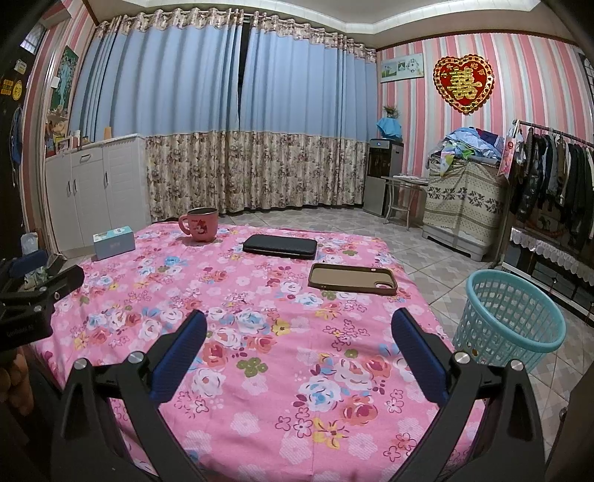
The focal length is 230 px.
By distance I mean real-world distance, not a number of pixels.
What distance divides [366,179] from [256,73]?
6.522 feet

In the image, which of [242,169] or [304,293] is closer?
[304,293]

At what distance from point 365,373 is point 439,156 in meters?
2.26

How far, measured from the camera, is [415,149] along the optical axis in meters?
2.47

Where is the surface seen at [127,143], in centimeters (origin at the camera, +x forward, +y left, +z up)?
(126.2, 131.0, 76.9)

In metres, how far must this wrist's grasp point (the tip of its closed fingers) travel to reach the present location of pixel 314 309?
0.18

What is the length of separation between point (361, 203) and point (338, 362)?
3188mm

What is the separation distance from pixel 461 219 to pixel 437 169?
533 millimetres

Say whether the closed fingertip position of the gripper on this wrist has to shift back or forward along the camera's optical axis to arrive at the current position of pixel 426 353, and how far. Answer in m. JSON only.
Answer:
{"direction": "back", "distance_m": 0.058}

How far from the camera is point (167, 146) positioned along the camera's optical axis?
1.92 metres

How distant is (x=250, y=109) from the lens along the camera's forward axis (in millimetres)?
2173

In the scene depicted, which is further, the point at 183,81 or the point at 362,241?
the point at 183,81

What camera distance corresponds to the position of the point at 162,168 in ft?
6.47

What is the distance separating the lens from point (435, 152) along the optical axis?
72.80 inches

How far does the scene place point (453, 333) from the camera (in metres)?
0.83

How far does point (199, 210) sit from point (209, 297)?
0.31 meters

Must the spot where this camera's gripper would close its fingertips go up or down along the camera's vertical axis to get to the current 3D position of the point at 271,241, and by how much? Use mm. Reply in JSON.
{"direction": "up", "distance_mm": 41}

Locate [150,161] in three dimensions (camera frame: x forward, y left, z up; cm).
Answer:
(185.1, 148.9, 83.3)

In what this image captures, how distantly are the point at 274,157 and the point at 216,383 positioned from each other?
260.5 cm

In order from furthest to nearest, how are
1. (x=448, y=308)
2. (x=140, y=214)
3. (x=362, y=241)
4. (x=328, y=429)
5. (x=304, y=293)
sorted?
1. (x=140, y=214)
2. (x=448, y=308)
3. (x=362, y=241)
4. (x=304, y=293)
5. (x=328, y=429)

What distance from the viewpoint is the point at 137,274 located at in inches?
13.79

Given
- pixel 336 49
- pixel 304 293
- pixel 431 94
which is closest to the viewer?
pixel 304 293

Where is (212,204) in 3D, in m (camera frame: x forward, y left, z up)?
(2.377, 0.939, 0.435)

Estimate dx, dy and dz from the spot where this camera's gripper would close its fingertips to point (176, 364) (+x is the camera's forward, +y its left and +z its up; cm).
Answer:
(-6.0, 4.7, -1.0)

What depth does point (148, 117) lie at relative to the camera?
165.8cm

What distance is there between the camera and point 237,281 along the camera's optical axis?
0.36 meters

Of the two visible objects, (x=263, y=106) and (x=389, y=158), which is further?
(x=389, y=158)
